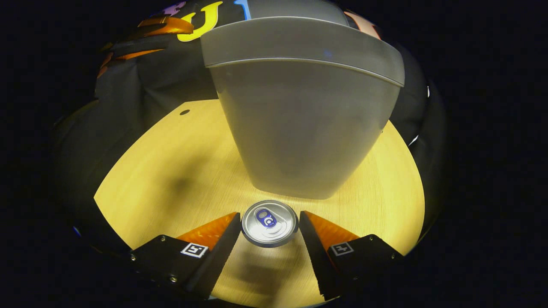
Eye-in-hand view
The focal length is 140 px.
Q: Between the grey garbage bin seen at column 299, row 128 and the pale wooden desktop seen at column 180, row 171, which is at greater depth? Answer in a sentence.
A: Checking the grey garbage bin seen at column 299, row 128 against the pale wooden desktop seen at column 180, row 171, the farther from the camera turns out to be the pale wooden desktop.
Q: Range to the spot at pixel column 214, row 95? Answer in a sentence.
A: From the lens, the spot at pixel column 214, row 95 is about 55.1 cm away.
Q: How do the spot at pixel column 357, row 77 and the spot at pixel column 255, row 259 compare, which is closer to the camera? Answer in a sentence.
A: Of the spot at pixel column 255, row 259 and the spot at pixel column 357, row 77, the one nearer the lens is the spot at pixel column 357, row 77.
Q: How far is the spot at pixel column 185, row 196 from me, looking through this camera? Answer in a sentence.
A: In camera coordinates, the spot at pixel column 185, row 196 has a depth of 23.8 cm.
